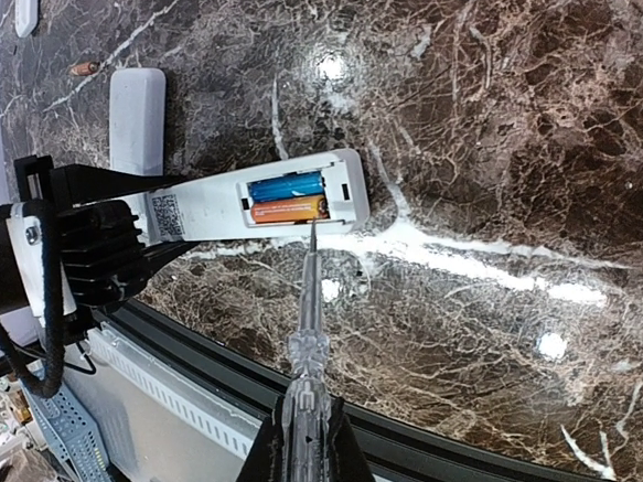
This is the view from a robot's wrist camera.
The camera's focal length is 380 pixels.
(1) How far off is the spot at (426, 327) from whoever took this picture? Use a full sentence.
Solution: The z-distance from the camera to the spot at (426, 327) is 18 centimeters.
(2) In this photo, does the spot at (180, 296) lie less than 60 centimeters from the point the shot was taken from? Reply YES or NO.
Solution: YES
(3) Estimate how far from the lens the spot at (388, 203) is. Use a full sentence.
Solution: Looking through the camera, the spot at (388, 203) is about 17 centimeters away.
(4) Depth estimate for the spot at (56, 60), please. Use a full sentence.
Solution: The spot at (56, 60) is at a depth of 30 centimeters.
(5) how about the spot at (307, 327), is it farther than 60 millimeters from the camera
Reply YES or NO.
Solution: YES
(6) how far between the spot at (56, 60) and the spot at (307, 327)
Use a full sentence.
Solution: The direct distance between the spot at (56, 60) and the spot at (307, 327) works out to 40 centimeters.
